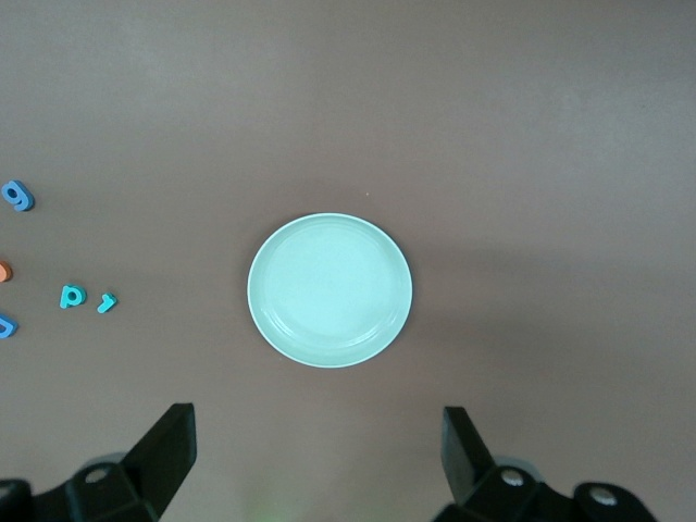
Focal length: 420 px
Distance from the claw tips to the blue plate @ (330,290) is estimated at 36.9 centimeters.
